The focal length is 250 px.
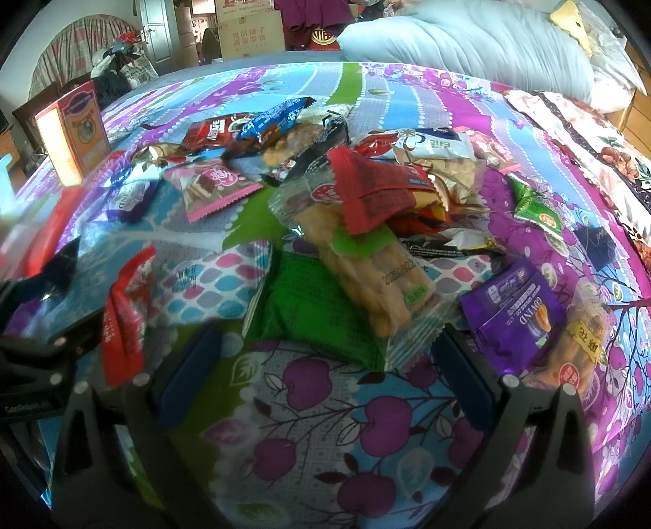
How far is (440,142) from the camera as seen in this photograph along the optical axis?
15.9cm

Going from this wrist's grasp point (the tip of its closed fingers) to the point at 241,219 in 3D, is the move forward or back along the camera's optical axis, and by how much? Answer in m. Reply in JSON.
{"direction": "forward", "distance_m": 0.029}

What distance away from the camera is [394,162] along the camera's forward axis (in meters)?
0.170

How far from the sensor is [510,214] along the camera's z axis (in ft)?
0.513

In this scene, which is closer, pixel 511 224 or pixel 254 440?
pixel 254 440

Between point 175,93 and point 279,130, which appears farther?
point 175,93

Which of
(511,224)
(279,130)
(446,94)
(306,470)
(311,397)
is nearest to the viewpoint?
(306,470)

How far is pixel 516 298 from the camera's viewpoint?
9.9cm

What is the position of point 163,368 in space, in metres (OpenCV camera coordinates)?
(-0.053, 0.037, 0.066)

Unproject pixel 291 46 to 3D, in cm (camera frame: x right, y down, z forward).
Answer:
(-18.1, -128.9, 110.6)

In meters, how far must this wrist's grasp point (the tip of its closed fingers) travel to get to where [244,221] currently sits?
0.084

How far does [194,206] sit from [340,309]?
12.2cm

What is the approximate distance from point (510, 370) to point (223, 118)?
1.172 feet

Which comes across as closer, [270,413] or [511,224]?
[270,413]

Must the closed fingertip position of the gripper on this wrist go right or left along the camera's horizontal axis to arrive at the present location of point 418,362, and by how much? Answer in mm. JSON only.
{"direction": "right", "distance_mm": 40}

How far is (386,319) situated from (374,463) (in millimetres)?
55

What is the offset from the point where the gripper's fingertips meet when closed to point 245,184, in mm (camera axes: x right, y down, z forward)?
(-56, -89, 40)

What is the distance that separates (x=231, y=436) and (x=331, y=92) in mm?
435

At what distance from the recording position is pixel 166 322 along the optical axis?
105 mm

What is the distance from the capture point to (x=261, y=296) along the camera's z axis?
0.322 feet

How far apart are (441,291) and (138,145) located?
326 mm

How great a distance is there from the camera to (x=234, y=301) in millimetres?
108

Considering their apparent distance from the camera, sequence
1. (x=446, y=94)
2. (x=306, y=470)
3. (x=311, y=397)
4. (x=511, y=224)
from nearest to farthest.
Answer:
(x=306, y=470) → (x=311, y=397) → (x=511, y=224) → (x=446, y=94)

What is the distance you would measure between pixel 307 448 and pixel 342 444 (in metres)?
0.013

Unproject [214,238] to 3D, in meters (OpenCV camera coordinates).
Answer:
(-0.068, -0.013, 0.149)

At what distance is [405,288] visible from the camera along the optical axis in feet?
0.306

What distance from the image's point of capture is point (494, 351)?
0.087 metres
